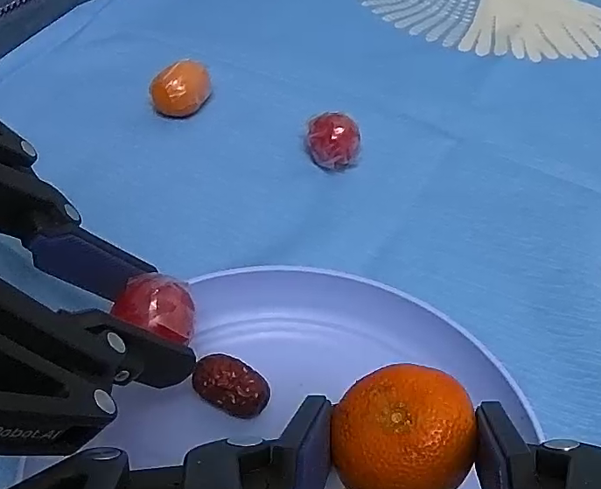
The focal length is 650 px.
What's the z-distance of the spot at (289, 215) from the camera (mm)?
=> 364 millimetres
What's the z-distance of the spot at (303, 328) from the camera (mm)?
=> 294 millimetres
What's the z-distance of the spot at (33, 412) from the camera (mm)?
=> 134 millimetres
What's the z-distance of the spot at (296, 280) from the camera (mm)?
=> 293 millimetres
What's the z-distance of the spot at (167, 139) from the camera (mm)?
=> 409 millimetres
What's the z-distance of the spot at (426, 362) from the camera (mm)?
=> 276 millimetres
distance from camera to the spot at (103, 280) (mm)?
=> 225 millimetres
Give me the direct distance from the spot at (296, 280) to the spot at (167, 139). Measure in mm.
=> 165 millimetres
